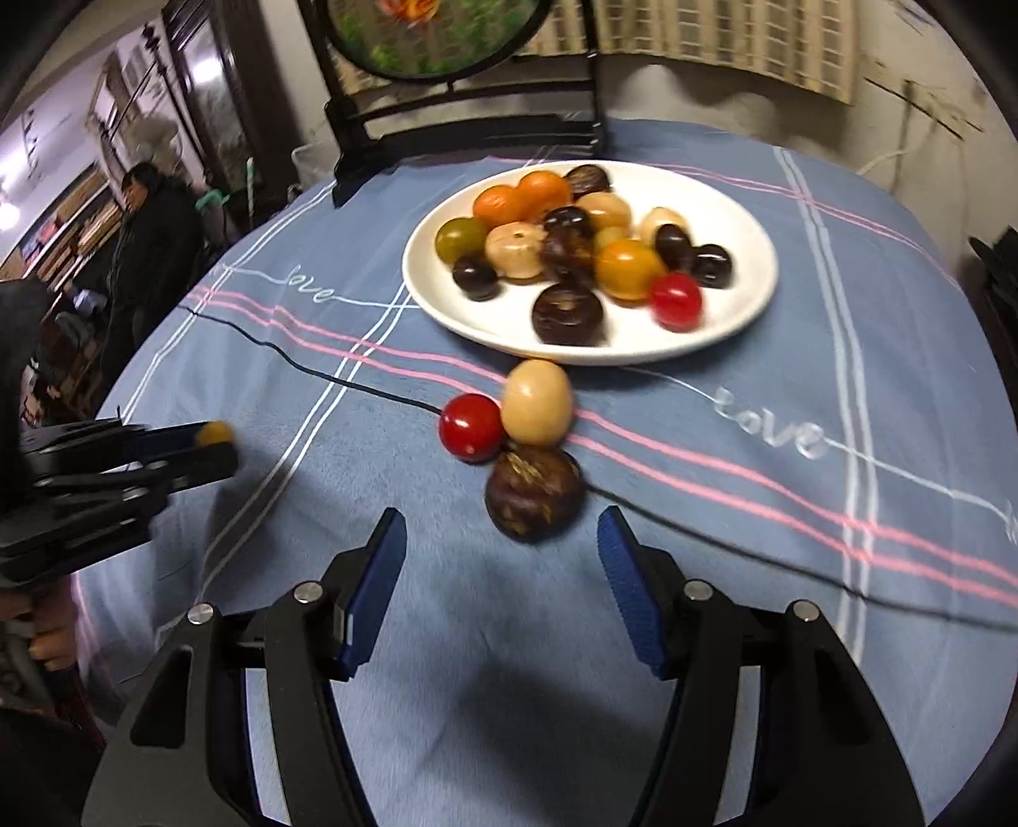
I need the width of the dark brown fruit at (535, 489).
[A] 1.0 cm
[B] 4.0 cm
[C] 2.0 cm
B
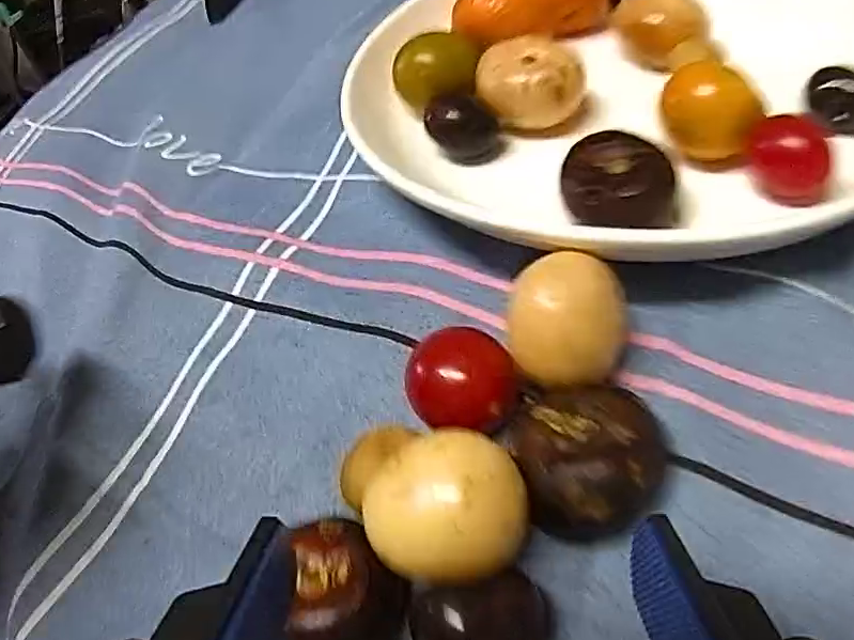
I need the width of the tan oval fruit at (568, 316).
[A] 3.3 cm
[B] 2.0 cm
[C] 5.4 cm
A
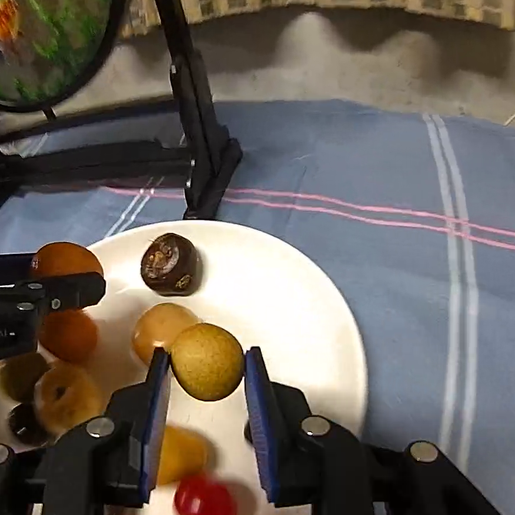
I need the width of the small yellow-brown round fruit at (206, 351).
[A] 2.4 cm
[B] 1.1 cm
[C] 5.2 cm
A
